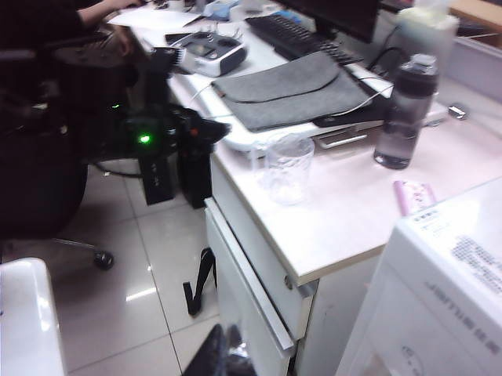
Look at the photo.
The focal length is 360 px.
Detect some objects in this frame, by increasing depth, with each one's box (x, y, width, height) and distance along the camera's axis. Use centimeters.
- white box: [336, 179, 166, 197]; 26.9 cm
- white drawer cabinet: [211, 161, 106, 178]; 57.1 cm
- gray water bottle: [373, 54, 65, 115]; 59.0 cm
- remote controller: [394, 181, 42, 34]; 61.8 cm
- clear glass mug: [251, 134, 64, 71]; 62.8 cm
- gray felt laptop sleeve: [213, 52, 156, 80]; 79.4 cm
- white drawer cabinet: [206, 199, 90, 177]; 80.0 cm
- black monitor: [278, 0, 102, 42]; 83.4 cm
- white plastic bottle: [396, 0, 63, 74]; 89.2 cm
- black keyboard: [246, 15, 117, 50]; 102.4 cm

